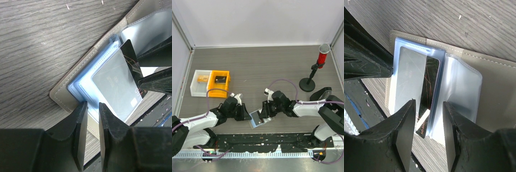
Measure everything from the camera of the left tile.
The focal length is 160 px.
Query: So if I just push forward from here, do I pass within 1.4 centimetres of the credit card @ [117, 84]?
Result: no
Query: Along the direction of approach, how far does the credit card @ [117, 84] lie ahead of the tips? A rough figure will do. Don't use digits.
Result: two centimetres
